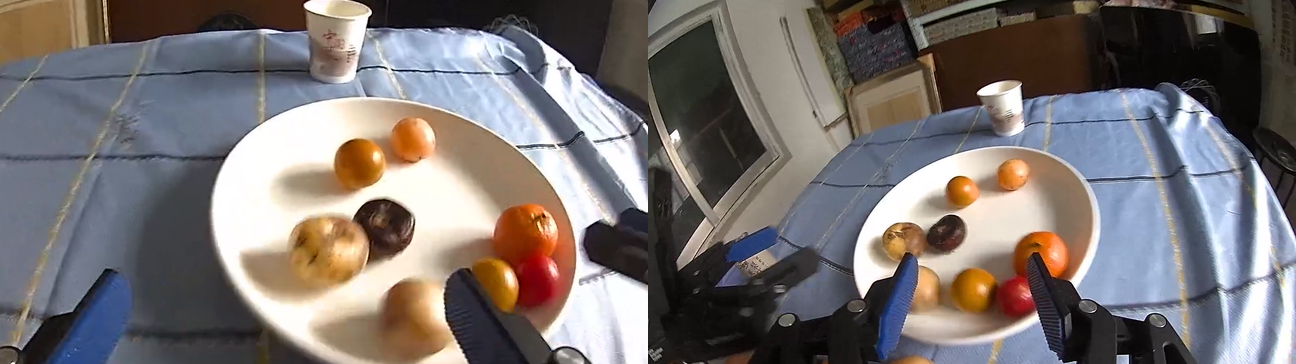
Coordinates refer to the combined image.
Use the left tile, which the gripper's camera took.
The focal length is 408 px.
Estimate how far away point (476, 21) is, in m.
1.179
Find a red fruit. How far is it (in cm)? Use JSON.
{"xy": [539, 280], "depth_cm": 20.4}
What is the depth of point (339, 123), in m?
0.350
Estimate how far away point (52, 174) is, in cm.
32.1
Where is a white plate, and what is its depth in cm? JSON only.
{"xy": [266, 151], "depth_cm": 30.9}
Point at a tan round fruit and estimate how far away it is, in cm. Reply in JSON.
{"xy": [414, 318], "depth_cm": 18.9}
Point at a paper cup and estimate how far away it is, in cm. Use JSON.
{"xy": [335, 38], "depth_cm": 42.0}
